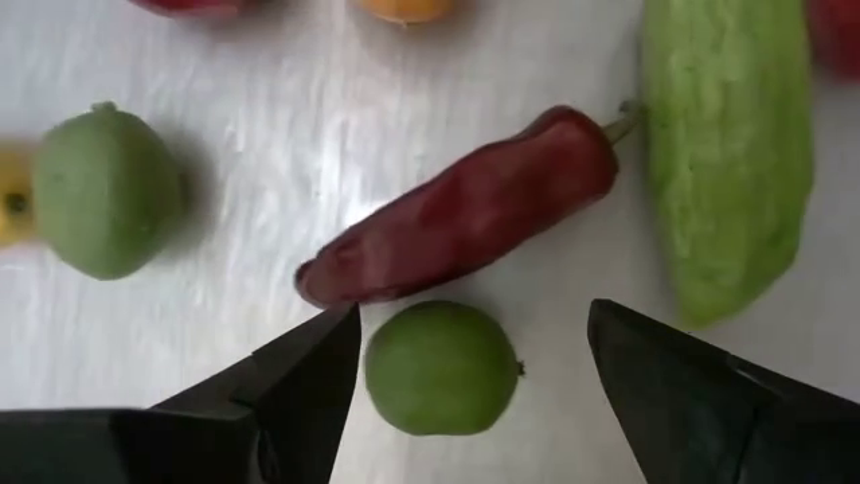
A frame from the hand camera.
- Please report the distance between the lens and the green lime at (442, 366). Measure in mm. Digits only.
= 139
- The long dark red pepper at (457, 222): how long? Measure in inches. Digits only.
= 4.6
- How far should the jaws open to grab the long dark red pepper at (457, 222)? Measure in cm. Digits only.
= 3.5
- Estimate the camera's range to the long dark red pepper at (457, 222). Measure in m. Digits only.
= 0.140
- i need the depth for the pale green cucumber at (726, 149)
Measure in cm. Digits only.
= 12.7
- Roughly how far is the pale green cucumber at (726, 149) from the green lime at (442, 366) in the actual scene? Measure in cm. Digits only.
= 10.7
